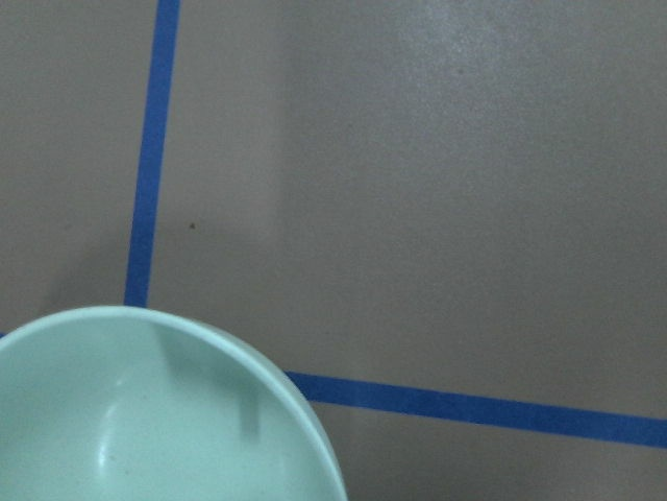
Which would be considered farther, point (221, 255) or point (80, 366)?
point (221, 255)

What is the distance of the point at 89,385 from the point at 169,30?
14.3 cm

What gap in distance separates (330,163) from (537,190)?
0.077 meters

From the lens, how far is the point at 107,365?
17.4 centimetres

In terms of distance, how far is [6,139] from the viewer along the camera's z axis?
0.205 meters

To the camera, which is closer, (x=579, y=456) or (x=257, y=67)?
(x=579, y=456)

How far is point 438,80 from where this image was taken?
18.3cm

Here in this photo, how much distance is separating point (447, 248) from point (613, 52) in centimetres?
9.3

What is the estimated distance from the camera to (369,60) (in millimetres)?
186

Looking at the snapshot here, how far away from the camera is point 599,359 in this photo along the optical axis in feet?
0.564

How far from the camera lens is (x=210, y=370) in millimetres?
176

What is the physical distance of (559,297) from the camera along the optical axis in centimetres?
17.4

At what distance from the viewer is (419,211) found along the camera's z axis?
0.182m

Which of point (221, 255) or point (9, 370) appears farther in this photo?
point (221, 255)

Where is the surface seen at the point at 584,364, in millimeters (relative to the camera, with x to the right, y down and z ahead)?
(90, 42, 173)

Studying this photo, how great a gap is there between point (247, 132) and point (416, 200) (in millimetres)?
72

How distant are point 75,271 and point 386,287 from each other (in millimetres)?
128

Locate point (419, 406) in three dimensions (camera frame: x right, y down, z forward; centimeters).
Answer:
(3.2, 5.9, 17.9)

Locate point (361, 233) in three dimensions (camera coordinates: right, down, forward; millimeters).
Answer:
(11, -6, 184)

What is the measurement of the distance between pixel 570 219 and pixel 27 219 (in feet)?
0.713

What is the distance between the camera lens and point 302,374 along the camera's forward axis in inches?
7.29
